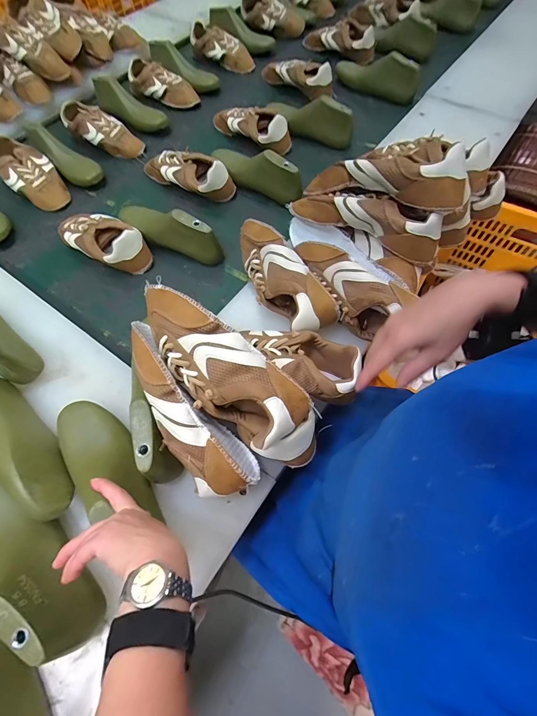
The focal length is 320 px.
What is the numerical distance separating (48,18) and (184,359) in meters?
1.210

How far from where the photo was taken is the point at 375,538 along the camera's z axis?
0.715 ft

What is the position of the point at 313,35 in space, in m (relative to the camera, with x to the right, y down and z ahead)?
(0.150, -1.073, 1.063)

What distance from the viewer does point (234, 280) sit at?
65.4 centimetres

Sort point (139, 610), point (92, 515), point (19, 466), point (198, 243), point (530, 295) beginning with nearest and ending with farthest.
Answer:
point (139, 610)
point (530, 295)
point (92, 515)
point (19, 466)
point (198, 243)

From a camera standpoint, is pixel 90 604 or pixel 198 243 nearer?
pixel 90 604

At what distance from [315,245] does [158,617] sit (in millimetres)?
496

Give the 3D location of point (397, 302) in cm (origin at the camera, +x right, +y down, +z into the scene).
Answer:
(17.4, -7.5, 43.2)

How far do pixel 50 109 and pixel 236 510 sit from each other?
117.1cm

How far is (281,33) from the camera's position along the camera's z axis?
1.110 meters

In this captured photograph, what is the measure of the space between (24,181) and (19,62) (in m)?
0.406

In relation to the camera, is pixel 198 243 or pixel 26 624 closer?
pixel 26 624

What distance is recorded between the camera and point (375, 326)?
53.2cm

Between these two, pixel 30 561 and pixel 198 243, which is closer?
pixel 30 561

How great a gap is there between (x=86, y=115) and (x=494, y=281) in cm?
102.1

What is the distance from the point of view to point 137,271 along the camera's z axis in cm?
66.5

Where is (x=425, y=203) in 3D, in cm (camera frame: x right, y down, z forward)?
(22.6, -22.3, 45.9)

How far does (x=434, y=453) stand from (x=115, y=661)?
26.3cm

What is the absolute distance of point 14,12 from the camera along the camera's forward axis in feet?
2.904

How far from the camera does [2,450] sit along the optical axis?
1.324 ft

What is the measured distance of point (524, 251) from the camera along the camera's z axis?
0.881 metres

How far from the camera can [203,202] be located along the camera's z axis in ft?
2.527

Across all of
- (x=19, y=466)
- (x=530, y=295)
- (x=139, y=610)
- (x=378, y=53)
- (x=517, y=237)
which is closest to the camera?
(x=139, y=610)
